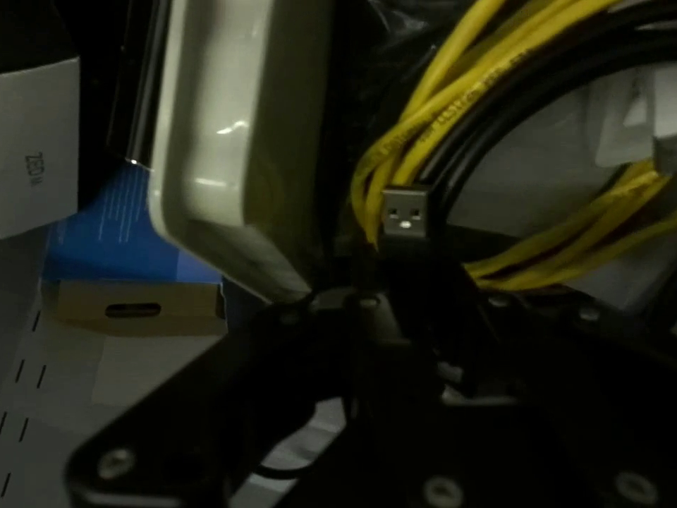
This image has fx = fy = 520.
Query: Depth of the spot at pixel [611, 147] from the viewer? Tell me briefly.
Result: Close to 18.0 centimeters.
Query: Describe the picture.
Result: A dim close-up shows a black gripper over coiled yellow and black cables, a USB plug, a pale plastic container and some boxes.
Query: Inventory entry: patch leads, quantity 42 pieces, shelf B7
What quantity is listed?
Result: 42 pieces
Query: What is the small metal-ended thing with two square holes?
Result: It is a USB plug.
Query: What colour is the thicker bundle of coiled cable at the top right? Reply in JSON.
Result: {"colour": "yellow"}
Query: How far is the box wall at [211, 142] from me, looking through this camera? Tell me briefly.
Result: About 11.5 centimeters from the camera.
